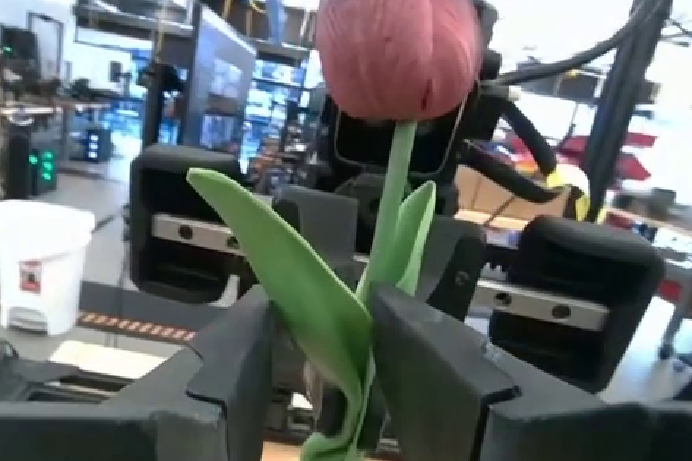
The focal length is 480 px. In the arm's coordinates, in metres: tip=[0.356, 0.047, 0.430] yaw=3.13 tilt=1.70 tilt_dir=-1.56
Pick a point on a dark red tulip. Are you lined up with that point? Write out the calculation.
Dark red tulip: pixel (397, 43)
Going straight down, the gripper lands at: (310, 376)
Error right in the image ≈ 0.004 m
Error up in the image ≈ -0.002 m
Image right, in the arm's axes = (cos(yaw), sin(yaw)) = (cos(3.13), sin(3.13)) = (-1.000, 0.012)
Image up, in the arm's axes = (-sin(yaw), cos(yaw)) = (-0.012, -1.000)
Move = error right × image right + error up × image up = 0.004 × (-1.000, 0.012) + (-0.002) × (-0.012, -1.000) = (-0.004, 0.002) m
New position = tip + move = (0.356, 0.047) + (-0.004, 0.002) = (0.352, 0.049) m
Distance to move = √((-0.004)² + 0.002²) = 0.004 m
Lined up (within 0.02 m)? 0.004 < 0.02, so yes
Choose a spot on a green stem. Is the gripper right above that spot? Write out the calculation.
Green stem: pixel (403, 138)
Going straight down, the gripper lands at: (310, 376)
Error right in the image ≈ 0.012 m
Error up in the image ≈ 0.007 m
Image right, in the arm's axes = (cos(yaw), sin(yaw)) = (cos(3.13), sin(3.13)) = (-1.000, 0.012)
Image up, in the arm's axes = (-sin(yaw), cos(yaw)) = (-0.012, -1.000)
Move = error right × image right + error up × image up = 0.012 × (-1.000, 0.012) + 0.007 × (-0.012, -1.000) = (-0.012, -0.007) m
New position = tip + move = (0.356, 0.047) + (-0.012, -0.007) = (0.344, 0.040) m
Distance to move = √((-0.012)² + (-0.007)²) = 0.014 m
Lined up (within 0.02 m)? 0.014 < 0.02, so yes
